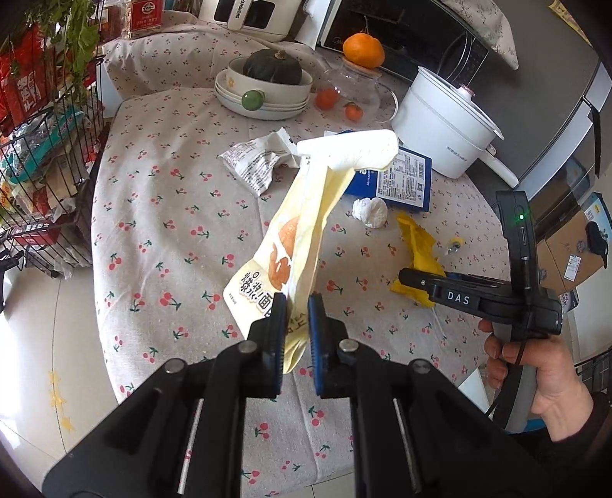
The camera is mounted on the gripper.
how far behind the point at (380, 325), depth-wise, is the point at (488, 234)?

~187 millimetres

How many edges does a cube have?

A cube has 12 edges.

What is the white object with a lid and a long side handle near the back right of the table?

A cooking pot

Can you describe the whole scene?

A gripper is over a table covered with a pale cloth with a small red print, and a pale yellow packet is at its jaws. Kitchen items, bowls and crumpled wrappers sit on the table, with a rack of colourful packages to the left. A person's hand holds a black device at the right.

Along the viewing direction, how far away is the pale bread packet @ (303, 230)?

~118 millimetres

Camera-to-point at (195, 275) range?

~184 millimetres

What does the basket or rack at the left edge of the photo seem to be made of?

Dark metal wire

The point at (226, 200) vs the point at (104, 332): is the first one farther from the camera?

Yes

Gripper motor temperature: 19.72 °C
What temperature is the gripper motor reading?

19.72 °C

